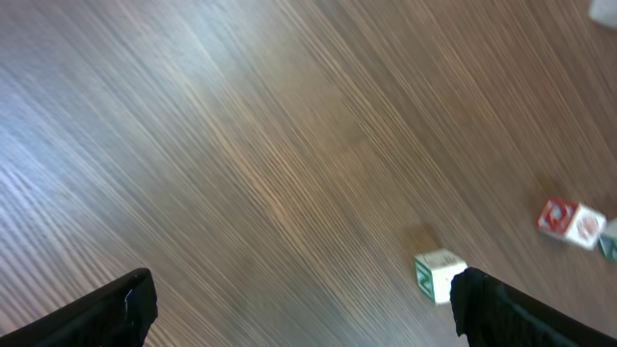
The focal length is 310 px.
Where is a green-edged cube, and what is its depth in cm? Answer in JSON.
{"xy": [439, 273], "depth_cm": 24.4}
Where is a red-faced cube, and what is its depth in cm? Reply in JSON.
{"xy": [565, 221], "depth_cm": 26.0}
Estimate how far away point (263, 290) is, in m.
0.254
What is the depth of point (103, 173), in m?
0.225
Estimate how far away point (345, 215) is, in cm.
25.7
